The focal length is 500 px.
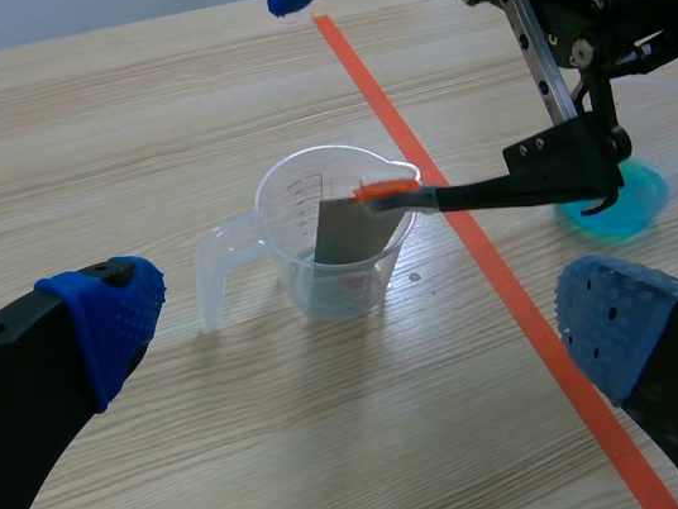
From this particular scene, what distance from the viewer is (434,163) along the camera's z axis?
43.1cm

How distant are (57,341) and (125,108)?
44.1cm

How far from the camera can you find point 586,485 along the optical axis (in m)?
0.291

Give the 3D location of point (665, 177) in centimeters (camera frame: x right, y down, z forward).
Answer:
(21.4, -5.0, 33.1)

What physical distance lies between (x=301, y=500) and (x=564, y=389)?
7.05 inches

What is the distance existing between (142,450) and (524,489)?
22.8 cm

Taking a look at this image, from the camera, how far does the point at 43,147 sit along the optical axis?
0.432 m

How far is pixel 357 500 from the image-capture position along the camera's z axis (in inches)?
11.18

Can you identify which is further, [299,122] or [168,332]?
[299,122]

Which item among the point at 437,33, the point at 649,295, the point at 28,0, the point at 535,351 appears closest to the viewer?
the point at 649,295

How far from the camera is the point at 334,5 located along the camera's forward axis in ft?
1.859

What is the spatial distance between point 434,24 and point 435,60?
65 millimetres

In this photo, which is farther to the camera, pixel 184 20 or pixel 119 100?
pixel 184 20

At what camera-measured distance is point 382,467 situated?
0.965 feet

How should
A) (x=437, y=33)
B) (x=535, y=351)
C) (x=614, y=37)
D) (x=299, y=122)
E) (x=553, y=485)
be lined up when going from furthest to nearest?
1. (x=437, y=33)
2. (x=299, y=122)
3. (x=535, y=351)
4. (x=553, y=485)
5. (x=614, y=37)

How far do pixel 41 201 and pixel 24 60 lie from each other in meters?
0.203

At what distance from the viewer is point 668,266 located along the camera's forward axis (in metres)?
0.378

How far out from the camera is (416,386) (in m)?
0.322

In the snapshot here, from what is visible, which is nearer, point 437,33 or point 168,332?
point 168,332

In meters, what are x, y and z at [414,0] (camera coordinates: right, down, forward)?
(0.087, -0.293, 0.575)

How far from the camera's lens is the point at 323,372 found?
0.327 meters

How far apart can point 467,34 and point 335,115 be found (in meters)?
0.194

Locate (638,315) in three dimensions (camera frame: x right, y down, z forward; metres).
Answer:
(0.052, 0.011, 0.087)
